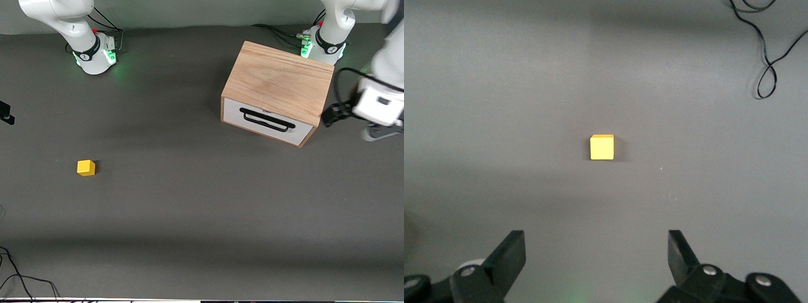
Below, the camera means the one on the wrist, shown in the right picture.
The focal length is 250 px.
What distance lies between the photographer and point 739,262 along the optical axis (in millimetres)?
631

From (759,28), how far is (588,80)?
1.284 feet

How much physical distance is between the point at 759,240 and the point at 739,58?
0.448 m

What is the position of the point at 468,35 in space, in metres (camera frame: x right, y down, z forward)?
(-0.320, -0.271, 0.557)

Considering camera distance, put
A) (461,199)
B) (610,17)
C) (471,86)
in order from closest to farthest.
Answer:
1. (610,17)
2. (471,86)
3. (461,199)

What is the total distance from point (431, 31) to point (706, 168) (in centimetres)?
72.2

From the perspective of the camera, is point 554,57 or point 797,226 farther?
point 797,226

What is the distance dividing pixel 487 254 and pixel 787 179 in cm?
79.6

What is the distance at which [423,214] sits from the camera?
0.649 metres

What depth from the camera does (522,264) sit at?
0.491ft

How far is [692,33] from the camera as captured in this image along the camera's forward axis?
534 mm

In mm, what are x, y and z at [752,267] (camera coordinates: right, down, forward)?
(377, 302, 632)

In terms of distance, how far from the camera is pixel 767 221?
1.989 feet

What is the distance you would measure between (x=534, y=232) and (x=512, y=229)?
0.190ft

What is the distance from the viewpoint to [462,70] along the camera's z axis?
0.573m

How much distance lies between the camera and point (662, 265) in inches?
25.32

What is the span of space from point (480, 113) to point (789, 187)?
2.534 feet

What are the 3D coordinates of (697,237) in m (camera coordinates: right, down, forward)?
(0.231, 0.219, 0.623)

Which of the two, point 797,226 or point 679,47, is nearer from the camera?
point 679,47

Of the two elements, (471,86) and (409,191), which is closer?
(471,86)

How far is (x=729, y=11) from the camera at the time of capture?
0.522 m

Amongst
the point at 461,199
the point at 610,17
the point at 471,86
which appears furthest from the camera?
the point at 461,199

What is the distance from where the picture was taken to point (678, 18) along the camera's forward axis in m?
0.530
